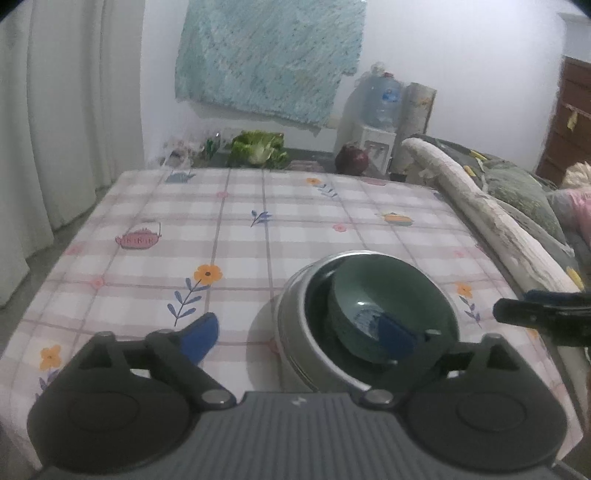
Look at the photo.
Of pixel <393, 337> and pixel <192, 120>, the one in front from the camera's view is pixel <393, 337>.
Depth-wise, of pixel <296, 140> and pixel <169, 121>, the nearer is pixel <169, 121>.
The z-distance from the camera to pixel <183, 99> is 1.78 m.
